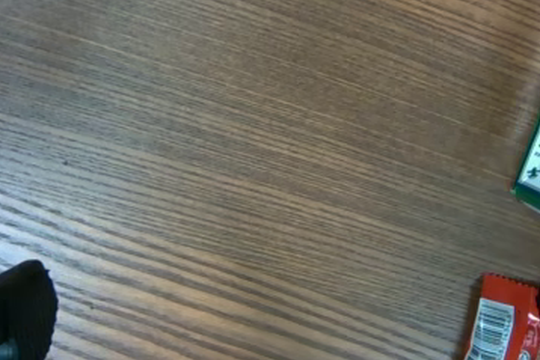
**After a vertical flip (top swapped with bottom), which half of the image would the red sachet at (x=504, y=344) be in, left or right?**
right

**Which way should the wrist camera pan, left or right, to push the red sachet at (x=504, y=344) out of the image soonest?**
left

